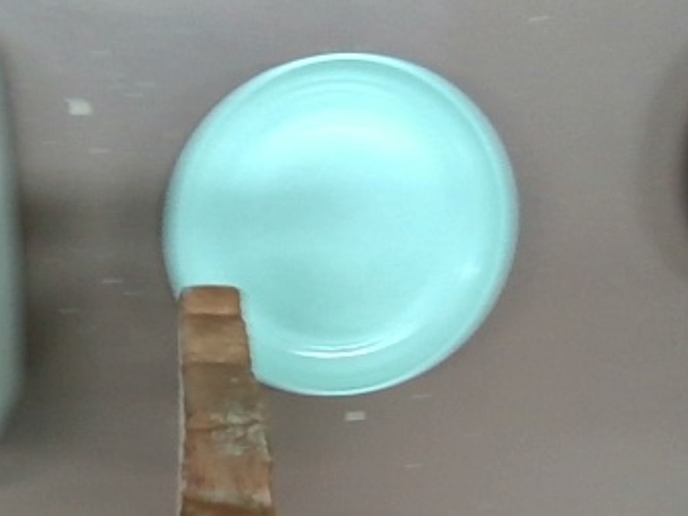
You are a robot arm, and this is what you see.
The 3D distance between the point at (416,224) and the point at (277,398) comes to 14.1 cm.
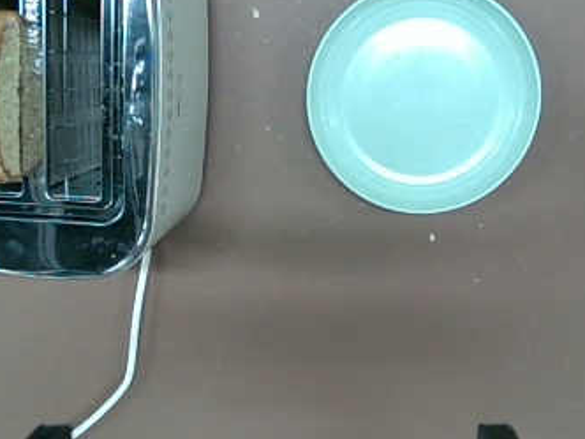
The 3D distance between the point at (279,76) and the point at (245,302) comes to 21.2 cm.
